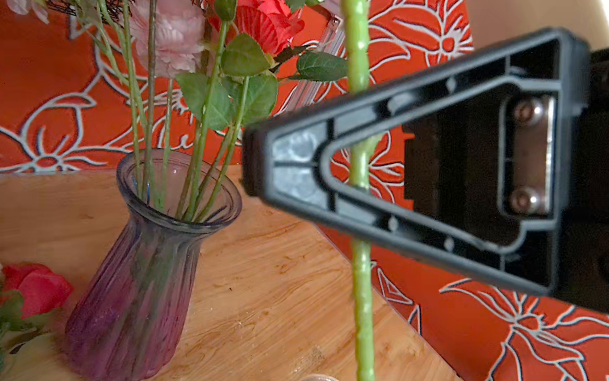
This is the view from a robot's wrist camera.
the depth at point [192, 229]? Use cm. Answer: 30.0
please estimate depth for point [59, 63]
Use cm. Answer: 53.3
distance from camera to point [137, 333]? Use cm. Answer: 36.1
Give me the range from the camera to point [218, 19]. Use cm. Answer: 30.5
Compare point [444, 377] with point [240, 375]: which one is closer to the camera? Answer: point [240, 375]
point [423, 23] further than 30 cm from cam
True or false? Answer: True
